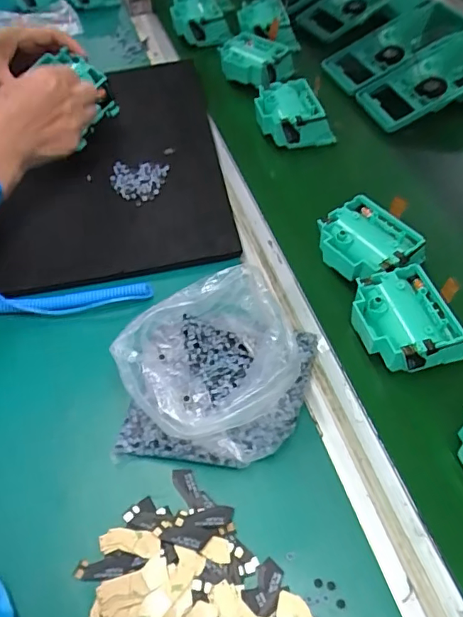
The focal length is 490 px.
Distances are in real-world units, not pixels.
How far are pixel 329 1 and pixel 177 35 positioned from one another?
25.7 centimetres

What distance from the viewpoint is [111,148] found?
552mm

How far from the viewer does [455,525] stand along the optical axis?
325mm

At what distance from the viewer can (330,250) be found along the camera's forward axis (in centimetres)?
42.5

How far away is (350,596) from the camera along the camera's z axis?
0.946 ft

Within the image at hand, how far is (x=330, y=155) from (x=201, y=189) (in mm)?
176

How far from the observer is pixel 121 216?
1.609 feet

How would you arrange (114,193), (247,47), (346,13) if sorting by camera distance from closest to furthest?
1. (114,193)
2. (247,47)
3. (346,13)

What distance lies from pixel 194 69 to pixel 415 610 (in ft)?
2.18

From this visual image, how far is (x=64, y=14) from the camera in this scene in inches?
31.81

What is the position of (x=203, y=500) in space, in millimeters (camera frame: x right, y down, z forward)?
(-19, 127, 325)

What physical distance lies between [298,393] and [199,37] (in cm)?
63.3

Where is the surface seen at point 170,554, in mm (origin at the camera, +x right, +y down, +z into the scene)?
(-37, 151, 301)

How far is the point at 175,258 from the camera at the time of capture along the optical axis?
0.45m

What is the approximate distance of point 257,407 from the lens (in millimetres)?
302

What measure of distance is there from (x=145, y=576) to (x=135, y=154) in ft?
1.34

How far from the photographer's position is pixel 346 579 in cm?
29.3

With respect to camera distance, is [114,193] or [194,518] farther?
[114,193]

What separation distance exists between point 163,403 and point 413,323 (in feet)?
0.64

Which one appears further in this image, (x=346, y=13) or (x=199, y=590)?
(x=346, y=13)

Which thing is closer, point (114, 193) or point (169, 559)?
point (169, 559)

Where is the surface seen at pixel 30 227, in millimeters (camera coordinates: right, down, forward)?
(-195, -79, 475)

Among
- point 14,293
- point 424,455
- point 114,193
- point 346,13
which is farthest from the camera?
point 346,13
